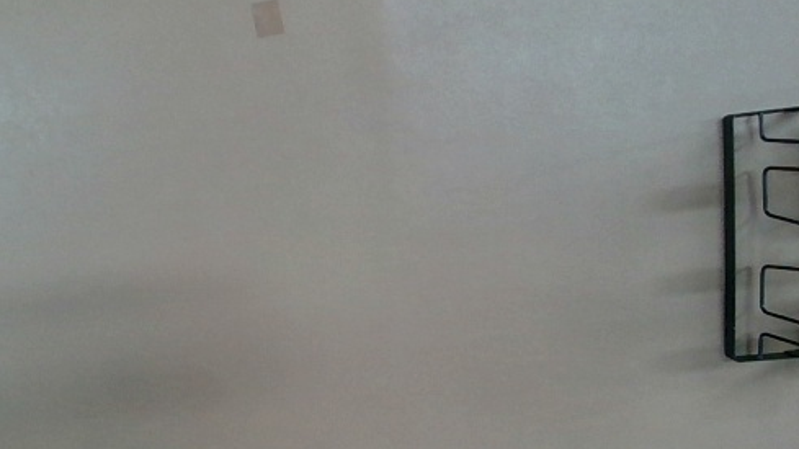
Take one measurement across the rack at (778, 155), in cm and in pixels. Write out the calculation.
Actual size ≈ 23.0 cm
Edge pixels: (778, 108), (778, 358)
Size in the image = 358 − 108 = 250 px
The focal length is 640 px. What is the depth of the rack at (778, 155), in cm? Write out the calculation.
Distance from the camera = focal length × actual size / size in the image = 640 × 23.0 / 250 = 58.9 cm
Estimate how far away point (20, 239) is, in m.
0.58
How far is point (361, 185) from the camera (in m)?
0.57
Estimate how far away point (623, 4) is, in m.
0.55
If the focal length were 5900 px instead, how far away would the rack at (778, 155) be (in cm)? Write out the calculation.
Distance from the camera = focal length × actual size / size in the image = 5900 × 23.0 / 250 = 542.8 cm
